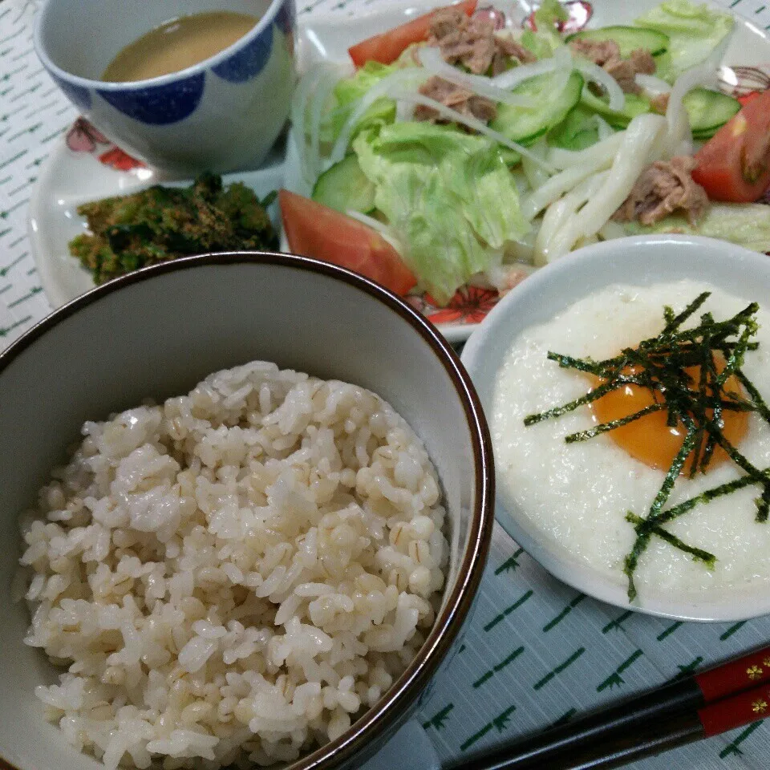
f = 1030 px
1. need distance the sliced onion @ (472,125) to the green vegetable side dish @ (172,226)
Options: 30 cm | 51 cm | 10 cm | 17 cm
10 cm
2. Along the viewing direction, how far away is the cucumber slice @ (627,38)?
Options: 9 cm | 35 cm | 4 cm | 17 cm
35 cm
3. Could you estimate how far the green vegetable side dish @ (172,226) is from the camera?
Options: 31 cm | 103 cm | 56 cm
31 cm
